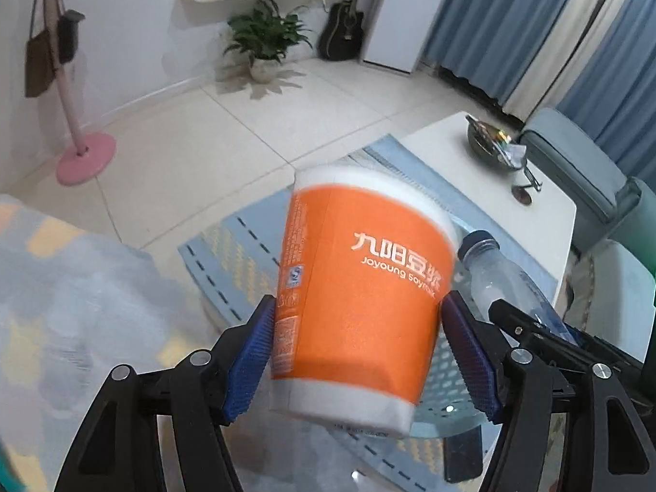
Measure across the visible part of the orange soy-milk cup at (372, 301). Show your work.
True size ≈ 6.3 cm
Edge pixels: (278, 282), (438, 315)
Apparent size = √((438 - 278)² + (315 - 282)²) = 163 px
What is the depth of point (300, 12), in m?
1.625
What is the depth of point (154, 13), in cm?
89.5
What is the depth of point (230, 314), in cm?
44.5
